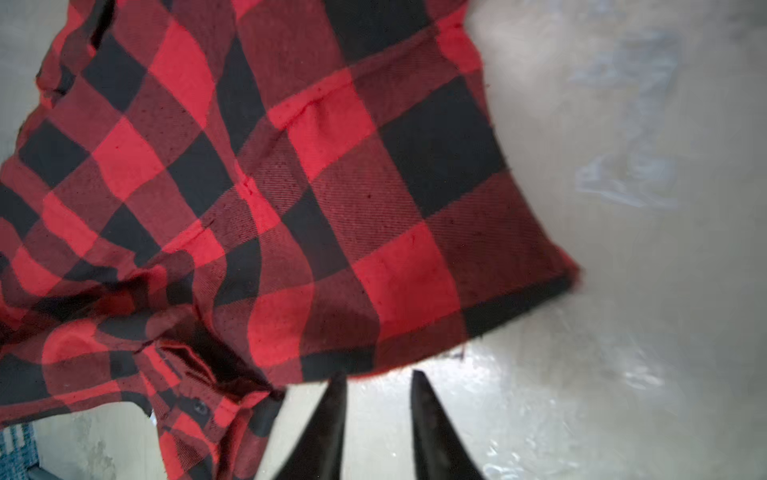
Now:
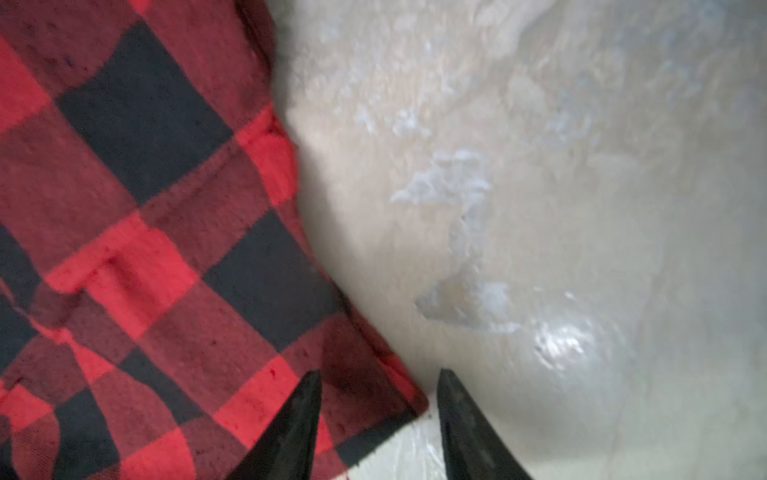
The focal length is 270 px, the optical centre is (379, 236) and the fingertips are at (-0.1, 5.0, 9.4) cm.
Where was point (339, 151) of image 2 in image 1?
[521, 38]
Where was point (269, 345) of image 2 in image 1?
[417, 209]
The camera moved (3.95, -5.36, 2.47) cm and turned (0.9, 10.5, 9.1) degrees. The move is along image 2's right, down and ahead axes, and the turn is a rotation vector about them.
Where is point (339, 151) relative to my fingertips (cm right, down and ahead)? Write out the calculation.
Match in image 1: (521, 38)
Lens distortion: small
Without the rotation = (521, 38) rotated by (-0.9, -10.5, -9.1) degrees = (432, 42)
Disparity in y = 42 - 151 = -109 px
Pixels from centre = 42 - 236 = -194 px
Depth = (focal length * move down - pixels from centre * move ahead) / disparity = (270 * (-5.36) - (-194) * 2.47) / (-109) = (-1447.2 - (-479.18)) / (-109) = -968.02 / (-109) = 8.9 cm
Right of the camera ~ -1.3 cm
Down from the camera ~ -2.6 cm
From the fingertips = (right, down, depth) - fingertips = (-1.3, -2.6, 8.9) - (-0.1, 5.0, 9.4) = (-1.2, -7.6, -0.5) cm
Between the fingers? no
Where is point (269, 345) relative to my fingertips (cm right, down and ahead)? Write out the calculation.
Match in image 1: (417, 209)
Lens distortion: small
Without the rotation = (417, 209) rotated by (-0.9, -10.5, -9.1) degrees = (363, 212)
Disparity in y = 212 - 345 = -133 px
Pixels from centre = 212 - 236 = -24 px
Depth = (focal length * move down - pixels from centre * move ahead) / disparity = (270 * (-5.36) - (-24) * 2.47) / (-133) = (-1447.2 - (-59.28)) / (-133) = -1387.92 / (-133) = 10.4 cm
Right of the camera ~ -4.3 cm
Down from the camera ~ 3.9 cm
From the fingertips = (right, down, depth) - fingertips = (-4.3, 3.9, 10.4) - (-0.1, 5.0, 9.4) = (-4.2, -1.1, 1.0) cm
Between the fingers? maybe
